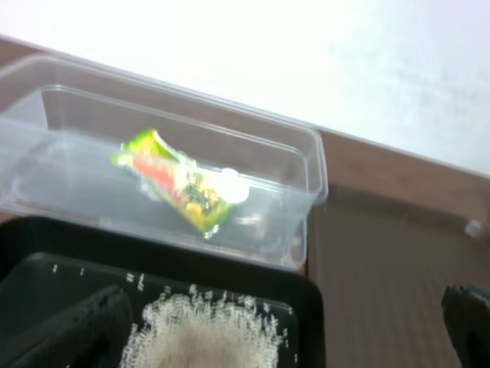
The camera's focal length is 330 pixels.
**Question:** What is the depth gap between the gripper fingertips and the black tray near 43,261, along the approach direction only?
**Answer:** 15.3 centimeters.

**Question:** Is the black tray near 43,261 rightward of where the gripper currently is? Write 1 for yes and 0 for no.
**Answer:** 0

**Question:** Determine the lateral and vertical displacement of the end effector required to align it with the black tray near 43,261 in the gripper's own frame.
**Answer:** Left 20.8 centimeters, down 11.1 centimeters.

